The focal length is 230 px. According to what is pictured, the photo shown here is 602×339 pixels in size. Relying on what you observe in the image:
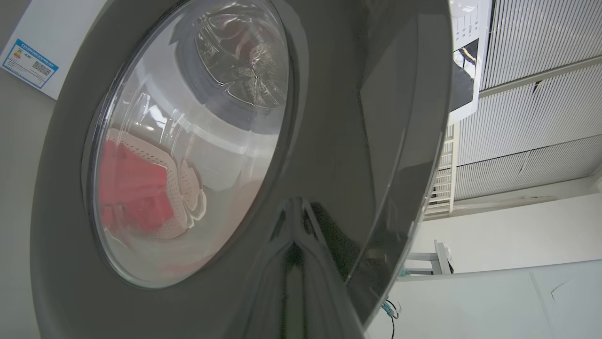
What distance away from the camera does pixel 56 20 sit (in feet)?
0.99

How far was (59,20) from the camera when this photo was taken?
0.991ft

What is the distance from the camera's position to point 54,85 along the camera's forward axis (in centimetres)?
41.4
